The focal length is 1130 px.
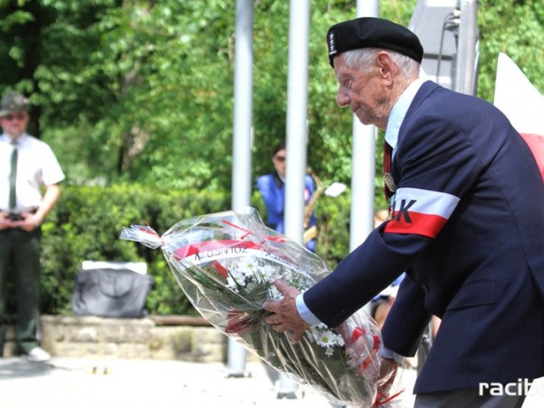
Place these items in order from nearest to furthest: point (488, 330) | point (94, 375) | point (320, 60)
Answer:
point (488, 330) → point (94, 375) → point (320, 60)

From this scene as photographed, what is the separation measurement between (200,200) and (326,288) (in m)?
7.30

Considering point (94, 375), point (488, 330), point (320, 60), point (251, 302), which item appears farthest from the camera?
point (320, 60)

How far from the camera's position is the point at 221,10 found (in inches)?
526

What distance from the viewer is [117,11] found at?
1331cm

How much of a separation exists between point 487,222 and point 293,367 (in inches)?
41.3

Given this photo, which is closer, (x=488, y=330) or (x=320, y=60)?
(x=488, y=330)

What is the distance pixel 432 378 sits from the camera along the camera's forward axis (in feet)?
10.8

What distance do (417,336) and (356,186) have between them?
422 centimetres

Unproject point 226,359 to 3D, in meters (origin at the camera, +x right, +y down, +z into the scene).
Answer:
(-0.40, 1.38, 10.00)

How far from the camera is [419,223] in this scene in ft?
10.5

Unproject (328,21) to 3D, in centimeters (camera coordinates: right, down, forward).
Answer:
(64, -209, 1297)

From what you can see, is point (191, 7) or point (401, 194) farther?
point (191, 7)

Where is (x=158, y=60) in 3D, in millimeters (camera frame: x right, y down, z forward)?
(-1442, -1823, 14395)

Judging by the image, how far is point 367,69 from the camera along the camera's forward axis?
3480mm

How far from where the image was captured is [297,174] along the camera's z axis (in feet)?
26.8

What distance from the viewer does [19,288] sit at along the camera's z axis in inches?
385

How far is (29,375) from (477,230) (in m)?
6.54

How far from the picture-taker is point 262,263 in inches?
152

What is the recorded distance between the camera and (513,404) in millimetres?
3272

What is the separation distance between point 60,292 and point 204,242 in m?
6.77

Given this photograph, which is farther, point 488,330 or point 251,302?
point 251,302

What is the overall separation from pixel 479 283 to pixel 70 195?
7686 mm
